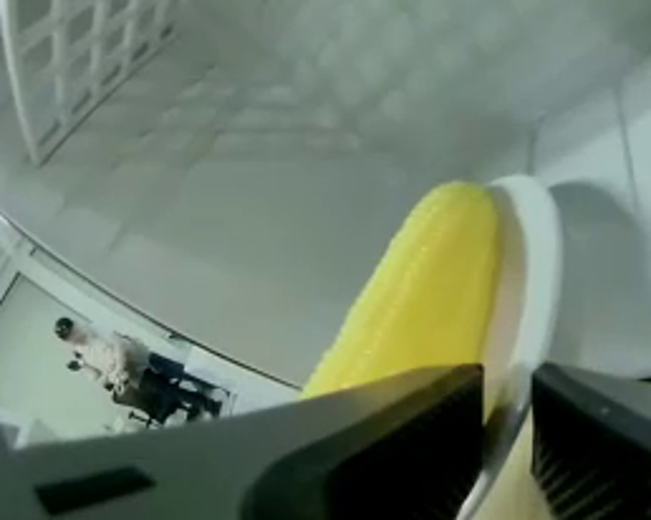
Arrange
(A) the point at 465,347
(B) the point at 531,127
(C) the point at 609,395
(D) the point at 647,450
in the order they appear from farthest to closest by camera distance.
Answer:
1. (B) the point at 531,127
2. (A) the point at 465,347
3. (C) the point at 609,395
4. (D) the point at 647,450

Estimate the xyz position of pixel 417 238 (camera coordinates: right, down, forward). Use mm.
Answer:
(33, -8, 142)

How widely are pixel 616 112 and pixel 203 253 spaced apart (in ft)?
0.907

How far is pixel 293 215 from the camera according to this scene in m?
0.320

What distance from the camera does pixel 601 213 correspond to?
0.131 metres

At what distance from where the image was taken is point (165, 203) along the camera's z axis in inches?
11.09

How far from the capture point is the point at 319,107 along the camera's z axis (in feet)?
1.101

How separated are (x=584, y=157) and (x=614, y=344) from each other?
0.101 m

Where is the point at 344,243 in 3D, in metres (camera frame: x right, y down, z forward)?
(0.015, -0.013, 0.332)

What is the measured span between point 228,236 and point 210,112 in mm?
99

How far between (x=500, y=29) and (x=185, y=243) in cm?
25.6

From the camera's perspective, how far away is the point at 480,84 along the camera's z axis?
0.242 metres

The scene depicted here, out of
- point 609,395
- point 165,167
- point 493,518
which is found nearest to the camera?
point 609,395

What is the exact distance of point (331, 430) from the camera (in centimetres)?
7.9

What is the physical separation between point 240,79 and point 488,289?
0.941 feet

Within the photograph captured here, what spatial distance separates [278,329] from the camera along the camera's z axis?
0.965 ft

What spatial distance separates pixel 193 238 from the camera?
11.22 inches

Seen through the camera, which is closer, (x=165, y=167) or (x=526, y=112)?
(x=526, y=112)

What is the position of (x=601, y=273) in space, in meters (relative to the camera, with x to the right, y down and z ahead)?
(0.102, 0.009, 0.120)

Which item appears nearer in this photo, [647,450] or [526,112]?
[647,450]

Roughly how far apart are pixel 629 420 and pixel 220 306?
257mm

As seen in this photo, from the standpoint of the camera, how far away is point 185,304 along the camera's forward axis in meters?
0.275

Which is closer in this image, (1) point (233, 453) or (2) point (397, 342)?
(1) point (233, 453)
